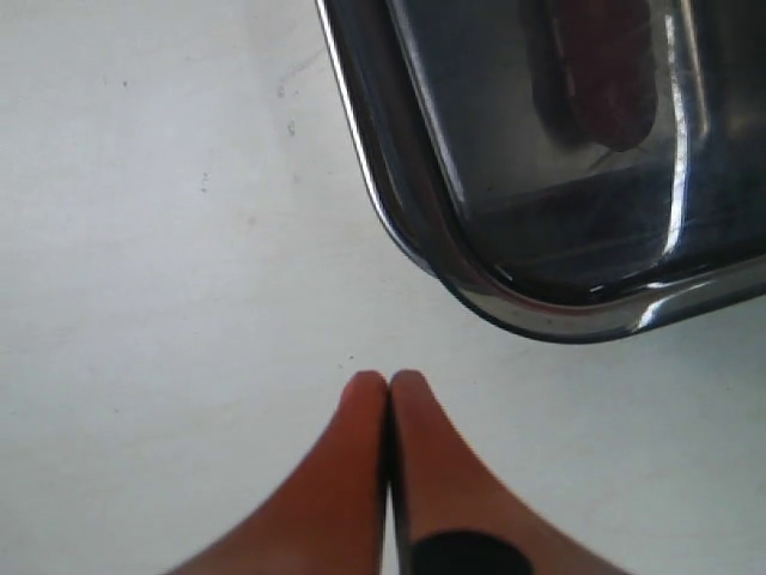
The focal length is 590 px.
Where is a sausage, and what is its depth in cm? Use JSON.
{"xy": [606, 83], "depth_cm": 20.6}
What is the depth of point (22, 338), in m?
0.223
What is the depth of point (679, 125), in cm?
21.0
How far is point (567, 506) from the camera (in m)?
0.239
